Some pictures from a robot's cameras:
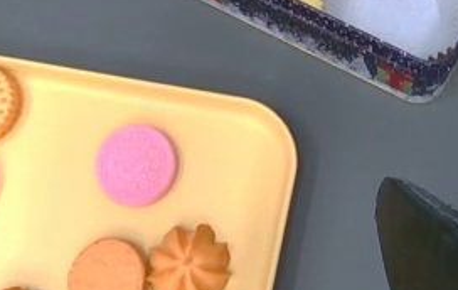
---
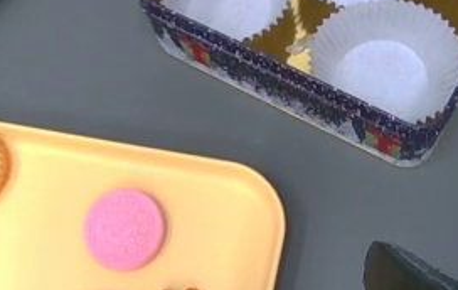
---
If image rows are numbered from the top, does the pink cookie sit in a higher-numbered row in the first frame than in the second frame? no
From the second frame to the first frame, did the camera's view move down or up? down
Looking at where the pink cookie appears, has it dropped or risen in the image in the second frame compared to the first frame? dropped
